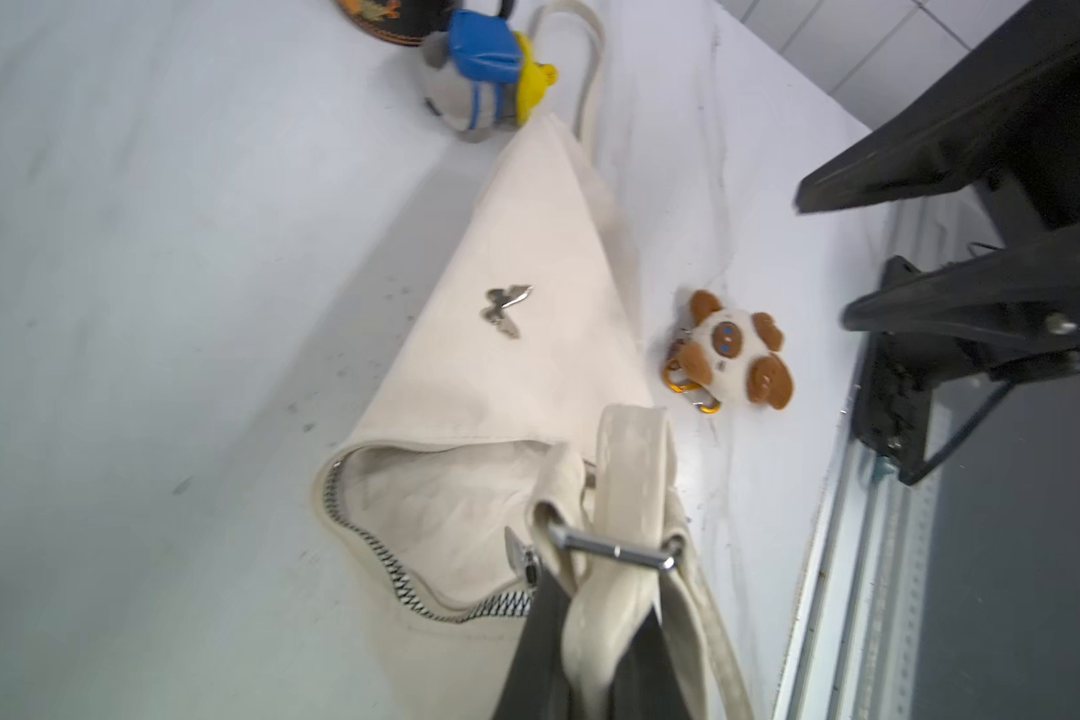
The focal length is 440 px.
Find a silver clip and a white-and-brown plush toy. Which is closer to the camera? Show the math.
Silver clip: at (570, 540), depth: about 7.8 cm
White-and-brown plush toy: at (728, 360), depth: about 31.1 cm
Compare the depths: 7.8 < 31.1
Closer: silver clip
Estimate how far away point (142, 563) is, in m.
0.206
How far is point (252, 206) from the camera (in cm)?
26.5
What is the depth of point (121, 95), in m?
0.258
